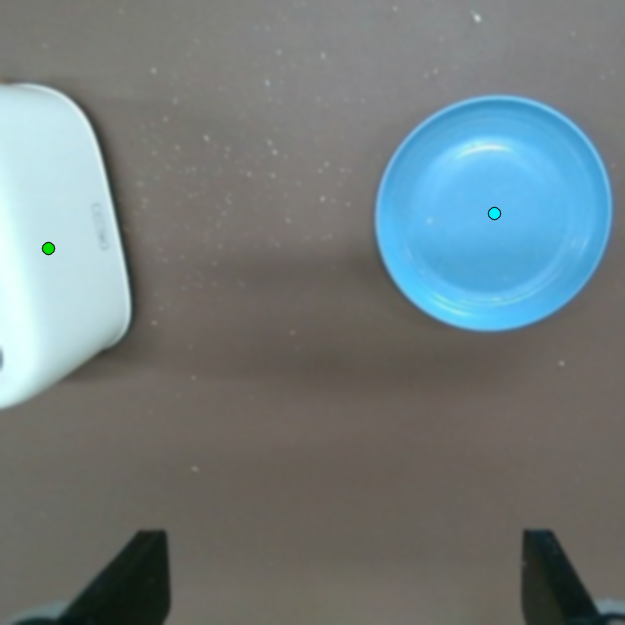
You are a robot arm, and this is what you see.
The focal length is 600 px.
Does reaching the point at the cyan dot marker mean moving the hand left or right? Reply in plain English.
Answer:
Right for the point at the cyan dot marker.
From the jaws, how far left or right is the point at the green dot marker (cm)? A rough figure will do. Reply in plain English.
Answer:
Estimate: 23 centimetres to the left.
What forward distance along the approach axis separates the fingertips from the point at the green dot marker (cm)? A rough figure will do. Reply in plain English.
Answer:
26 centimetres more.
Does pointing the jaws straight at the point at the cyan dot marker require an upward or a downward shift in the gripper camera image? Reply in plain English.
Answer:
Looks like up.
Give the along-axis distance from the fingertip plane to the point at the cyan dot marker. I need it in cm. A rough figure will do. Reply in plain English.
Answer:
37 centimetres forward.
